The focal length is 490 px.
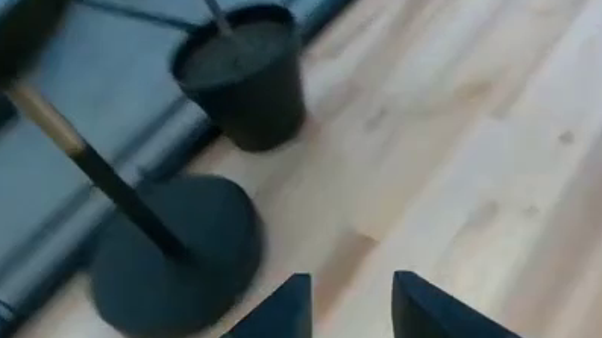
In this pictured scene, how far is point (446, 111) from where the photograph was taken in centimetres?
43.9

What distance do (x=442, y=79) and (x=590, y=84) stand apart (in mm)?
125

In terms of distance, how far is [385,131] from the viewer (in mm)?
446

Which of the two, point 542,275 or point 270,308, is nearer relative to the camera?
point 270,308

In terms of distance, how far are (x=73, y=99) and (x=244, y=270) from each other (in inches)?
89.57

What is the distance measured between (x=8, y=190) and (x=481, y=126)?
7.335ft

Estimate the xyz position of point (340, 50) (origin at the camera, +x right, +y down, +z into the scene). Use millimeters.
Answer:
(44, -129, 553)

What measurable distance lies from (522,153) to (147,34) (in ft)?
8.154

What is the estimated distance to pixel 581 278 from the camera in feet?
0.989

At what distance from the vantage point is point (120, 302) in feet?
1.219

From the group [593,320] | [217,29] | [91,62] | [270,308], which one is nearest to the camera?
[270,308]

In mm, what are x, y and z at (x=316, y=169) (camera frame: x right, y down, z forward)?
(14, 1, 441)

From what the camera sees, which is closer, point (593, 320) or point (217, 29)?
point (593, 320)

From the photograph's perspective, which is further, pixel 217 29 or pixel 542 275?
pixel 217 29

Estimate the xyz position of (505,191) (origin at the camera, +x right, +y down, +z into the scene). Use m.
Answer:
(0.153, 0.017, 0.364)

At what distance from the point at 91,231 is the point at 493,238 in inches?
13.66

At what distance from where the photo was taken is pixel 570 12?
477 mm

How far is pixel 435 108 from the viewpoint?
44.6 cm

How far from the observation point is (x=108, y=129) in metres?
2.091

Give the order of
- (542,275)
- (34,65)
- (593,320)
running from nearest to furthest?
1. (34,65)
2. (593,320)
3. (542,275)

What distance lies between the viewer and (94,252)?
41.5cm

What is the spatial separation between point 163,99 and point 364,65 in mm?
1734

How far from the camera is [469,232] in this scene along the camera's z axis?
34.9 centimetres
